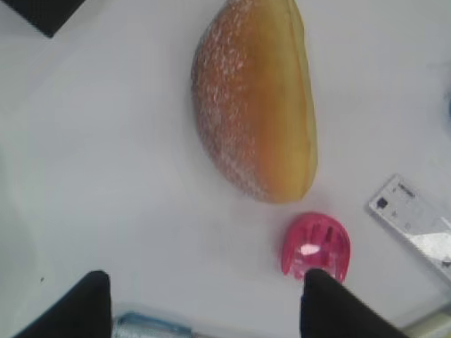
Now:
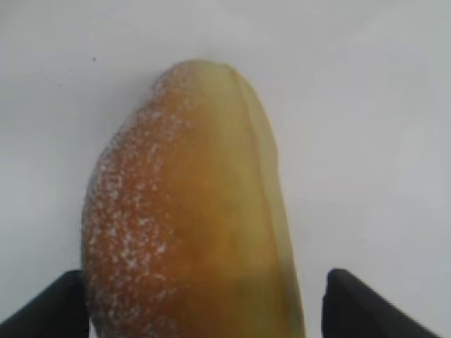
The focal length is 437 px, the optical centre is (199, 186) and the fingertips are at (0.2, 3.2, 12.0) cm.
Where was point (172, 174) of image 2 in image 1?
[246, 27]
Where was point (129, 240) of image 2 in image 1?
[224, 60]
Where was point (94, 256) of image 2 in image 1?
[206, 69]
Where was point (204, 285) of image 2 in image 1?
[262, 83]
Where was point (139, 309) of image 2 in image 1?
[228, 94]
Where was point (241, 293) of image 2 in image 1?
[282, 90]
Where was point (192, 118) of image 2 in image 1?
[257, 0]
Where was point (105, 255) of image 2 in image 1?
[212, 68]
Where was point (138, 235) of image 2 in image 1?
[229, 58]
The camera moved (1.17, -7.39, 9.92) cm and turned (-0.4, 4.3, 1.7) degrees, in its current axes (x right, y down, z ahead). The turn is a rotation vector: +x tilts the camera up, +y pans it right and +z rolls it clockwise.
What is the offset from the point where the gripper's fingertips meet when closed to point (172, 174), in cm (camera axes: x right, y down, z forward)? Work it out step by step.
In image 1: (246, 27)
Lens distortion: small
Corrected for the turn = (246, 27) rotated by (0.4, -4.3, -1.7) degrees = (208, 23)
Shift in y = 23 − 174 = -151 px
Pixels from centre = 23 − 186 = -163 px
Depth = (focal length × move down − pixels from centre × move ahead) ÷ shift = (437 × (-7.39) − (-163) × 9.92) ÷ (-151) = (-3229.43 − (-1616.96)) ÷ (-151) = -1612.47 ÷ (-151) = 10.7 cm
Right of the camera = (x − centre x) × depth ÷ focal length = (172 − 199) × 10.7 ÷ 437 = -0.7 cm
Down from the camera = (y − centre y) × depth ÷ focal length = (174 − 186) × 10.7 ÷ 437 = -0.3 cm
Offset = (right, down, depth) − fingertips = (-0.7, -0.3, 10.7) − (0.2, 3.2, 12.0) = (-0.9, -3.5, -1.3) cm
Would the fingertips close on that exact spot? no
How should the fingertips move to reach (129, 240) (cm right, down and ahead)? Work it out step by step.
In image 1: (224, 60)
Lens distortion: small
Corrected for the turn = (224, 60) rotated by (0.4, -4.3, -1.7) degrees = (187, 57)
Shift in y = 57 − 240 = -183 px
Pixels from centre = 57 − 186 = -129 px
Depth = (focal length × move down − pixels from centre × move ahead) ÷ shift = (437 × (-7.39) − (-129) × 9.92) ÷ (-183) = (-3229.43 − (-1279.68)) ÷ (-183) = -1949.75 ÷ (-183) = 10.7 cm
Right of the camera = (x − centre x) × depth ÷ focal length = (129 − 199) × 10.7 ÷ 437 = -1.7 cm
Down from the camera = (y − centre y) × depth ÷ focal length = (240 − 186) × 10.7 ÷ 437 = 1.3 cm
Offset = (right, down, depth) − fingertips = (-1.7, 1.3, 10.7) − (0.2, 3.2, 12.0) = (-1.9, -1.9, -1.3) cm
Would the fingertips close on that exact spot? no
